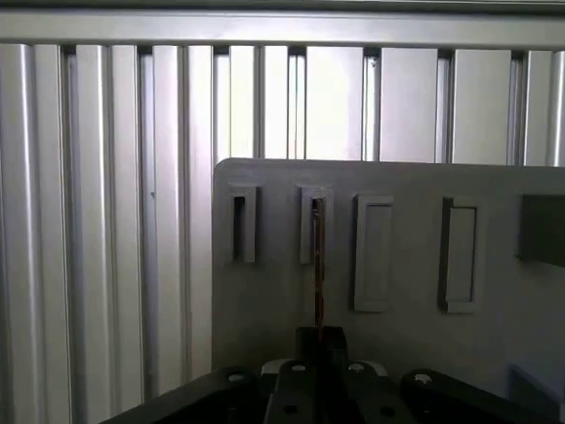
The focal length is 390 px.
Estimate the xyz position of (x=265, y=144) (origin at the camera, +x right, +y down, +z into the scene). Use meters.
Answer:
(-0.009, -0.035, 0.204)

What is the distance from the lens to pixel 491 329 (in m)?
0.200

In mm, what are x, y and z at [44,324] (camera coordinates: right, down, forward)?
(-129, 61, 207)

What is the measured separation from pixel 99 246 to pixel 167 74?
3.84 inches

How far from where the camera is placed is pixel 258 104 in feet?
0.666

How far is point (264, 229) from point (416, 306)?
8.9 cm

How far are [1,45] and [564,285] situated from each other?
0.320 m

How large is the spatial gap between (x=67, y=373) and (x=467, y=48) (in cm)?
27.8

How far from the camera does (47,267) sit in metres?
0.205

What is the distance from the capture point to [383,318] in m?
0.199

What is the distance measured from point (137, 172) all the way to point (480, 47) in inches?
7.61

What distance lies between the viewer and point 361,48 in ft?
0.662

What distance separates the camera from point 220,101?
0.204 m

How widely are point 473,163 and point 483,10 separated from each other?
82mm

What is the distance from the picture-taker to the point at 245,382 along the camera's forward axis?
10.7cm

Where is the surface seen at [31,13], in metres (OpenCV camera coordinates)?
(-0.129, -0.102, 0.201)

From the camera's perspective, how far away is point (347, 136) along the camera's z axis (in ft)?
0.666

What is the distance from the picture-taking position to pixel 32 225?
0.205 metres
